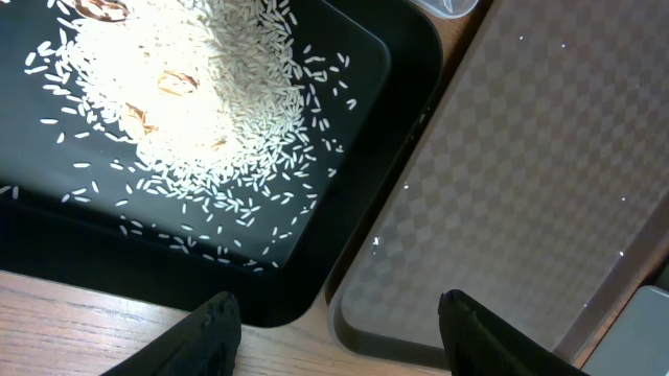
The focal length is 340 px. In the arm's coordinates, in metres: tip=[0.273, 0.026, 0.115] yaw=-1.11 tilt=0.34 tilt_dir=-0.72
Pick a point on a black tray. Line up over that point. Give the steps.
Black tray: pixel (66, 245)
Going straight down, the gripper lands at: (272, 179)
Error right in the picture: about -0.108 m
Error up in the picture: about -0.022 m
Picture right, in the arm's axes = (cos(yaw), sin(yaw)) = (cos(-1.11), sin(-1.11)) = (0.445, -0.896)
Picture up, in the arm's axes = (-sin(yaw), cos(yaw)) = (0.896, 0.445)
Move = error right * picture right + error up * picture up = -0.108 * (0.445, -0.896) + (-0.022) * (0.896, 0.445) = (-0.068, 0.087) m
Target = tip + move = (0.273, 0.026) + (-0.068, 0.087) = (0.205, 0.113) m
Distance to move = sqrt((-0.068)^2 + 0.087^2) = 0.110 m
Lined up to begin with (within 0.02 m)? 0.110 >= 0.02, so no
